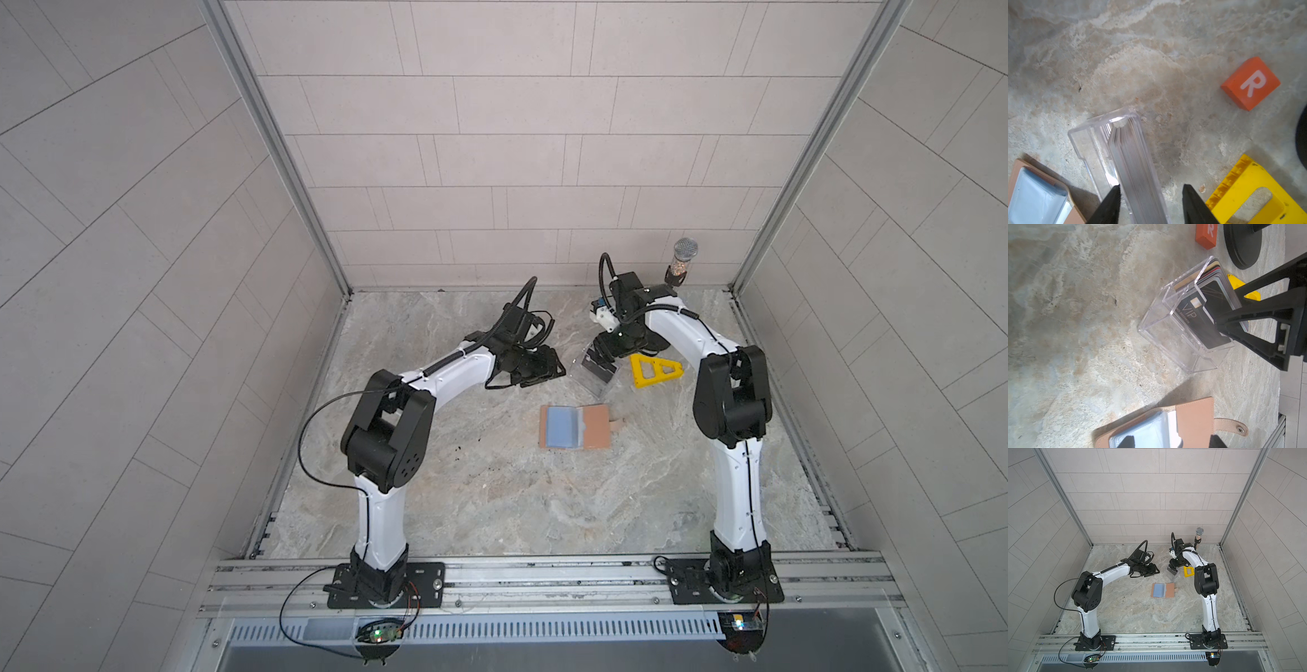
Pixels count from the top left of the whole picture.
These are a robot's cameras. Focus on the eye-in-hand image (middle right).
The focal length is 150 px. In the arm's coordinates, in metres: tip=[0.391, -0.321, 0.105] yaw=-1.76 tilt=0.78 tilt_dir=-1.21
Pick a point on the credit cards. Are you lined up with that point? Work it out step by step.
Credit cards: pixel (1198, 313)
Where the gripper would land if it went straight down: (1115, 398)
Offset right in the image ≈ 0.081 m
Offset up in the image ≈ 0.085 m
Image right, in the arm's axes = (cos(yaw), sin(yaw)) = (cos(-1.76), sin(-1.76)) = (-0.188, -0.982)
Image up, in the arm's axes = (-sin(yaw), cos(yaw)) = (0.982, -0.188)
Move = offset right * image right + offset up * image up = 0.081 * (-0.188, -0.982) + 0.085 * (0.982, -0.188) = (0.068, -0.096) m
New position = tip + move = (0.391, -0.321) + (0.068, -0.096) = (0.459, -0.417) m
Length of the move = sqrt(0.068^2 + (-0.096)^2) = 0.118 m
Lined up (within 0.02 m)? 0.118 >= 0.02, so no
